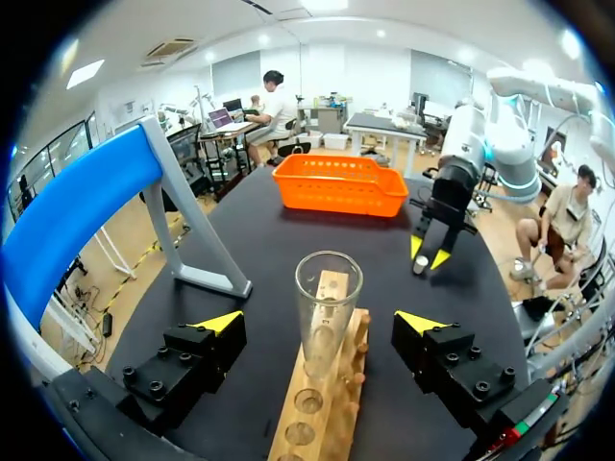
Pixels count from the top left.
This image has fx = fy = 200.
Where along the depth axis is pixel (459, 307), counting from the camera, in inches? Looks like 10.2 inches.
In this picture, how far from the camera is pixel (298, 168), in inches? The camera is 20.7 inches from pixel (298, 168).
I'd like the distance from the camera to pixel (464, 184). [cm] Somewhere near 23.6 centimetres.
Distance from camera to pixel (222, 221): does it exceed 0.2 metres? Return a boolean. true
